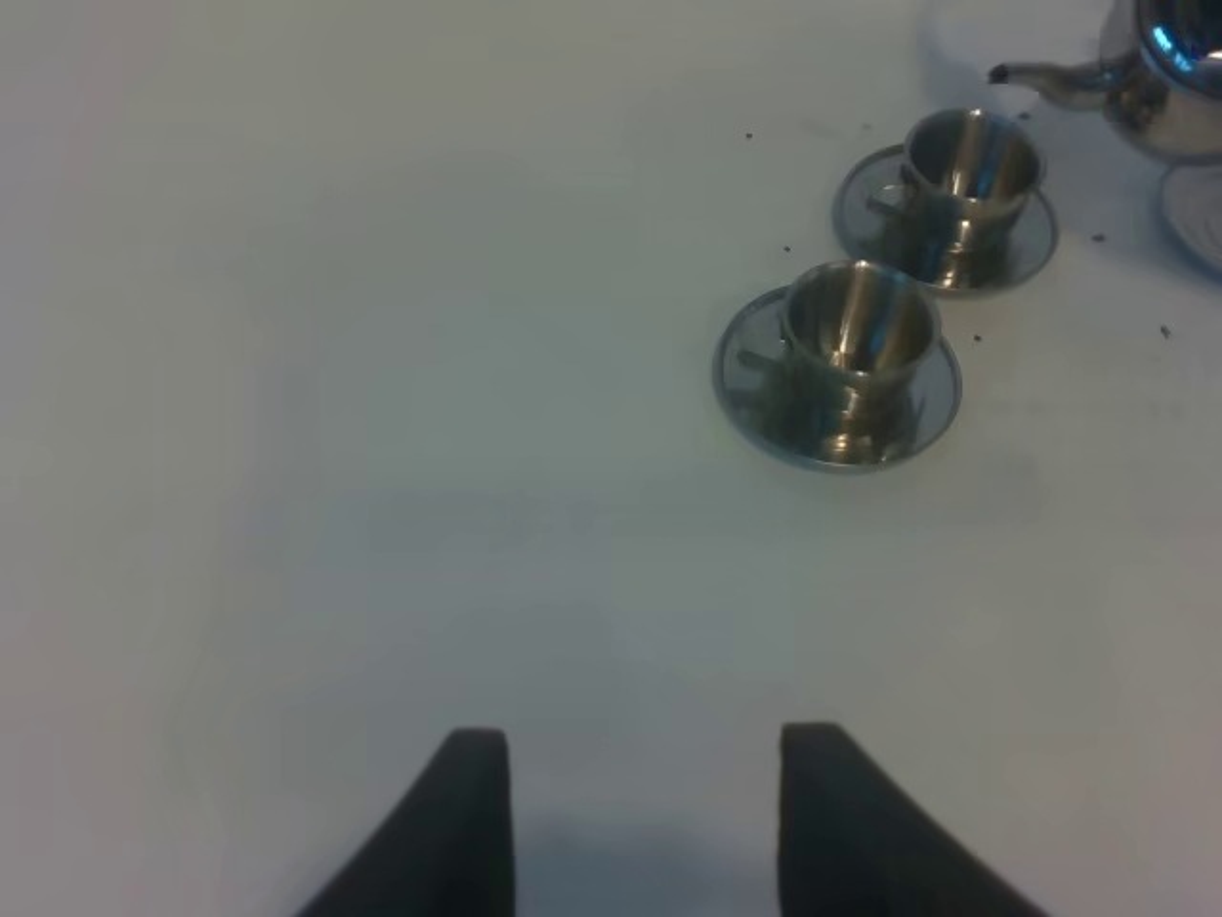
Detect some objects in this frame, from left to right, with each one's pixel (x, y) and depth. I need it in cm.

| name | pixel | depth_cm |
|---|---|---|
| metal saucer | [757, 388] | 43.1 |
| metal cup | [856, 335] | 42.5 |
| metal saucer | [867, 234] | 48.9 |
| metal cup | [969, 176] | 48.3 |
| silver metal teapot | [1158, 73] | 40.4 |

